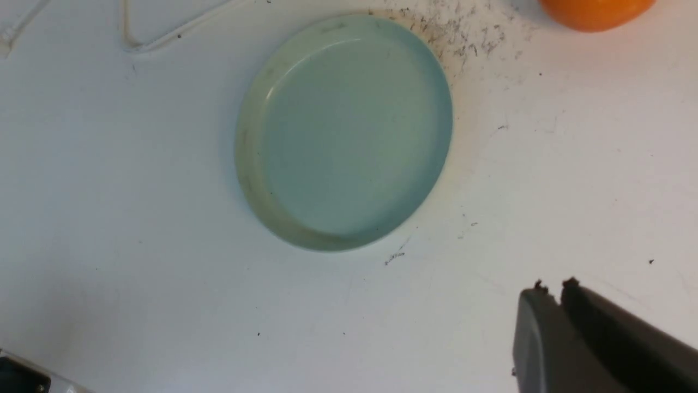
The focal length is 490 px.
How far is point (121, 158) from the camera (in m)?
0.499
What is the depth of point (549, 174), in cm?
33.5
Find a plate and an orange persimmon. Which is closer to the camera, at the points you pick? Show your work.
Plate: at (342, 132), depth ≈ 40.1 cm
Orange persimmon: at (592, 17), depth ≈ 30.5 cm
Depths: 30.5 < 40.1
Closer to the camera: orange persimmon
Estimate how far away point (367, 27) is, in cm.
40.1
